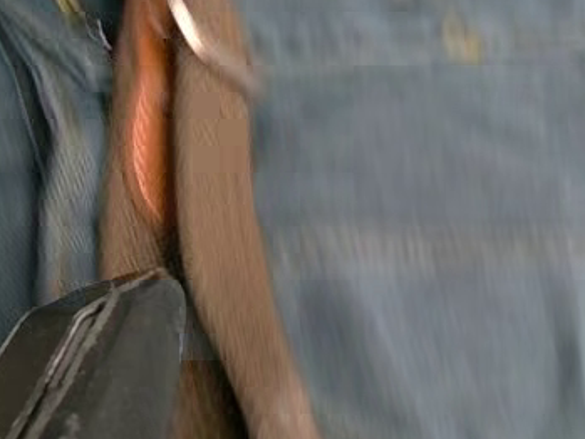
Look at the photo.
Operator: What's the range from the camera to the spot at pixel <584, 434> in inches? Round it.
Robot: about 9 inches
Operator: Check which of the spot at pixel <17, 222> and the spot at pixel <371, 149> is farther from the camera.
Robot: the spot at pixel <371, 149>
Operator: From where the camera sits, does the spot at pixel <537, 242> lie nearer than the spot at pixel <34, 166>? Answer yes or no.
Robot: no
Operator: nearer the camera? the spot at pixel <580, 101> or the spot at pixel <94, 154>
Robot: the spot at pixel <94, 154>
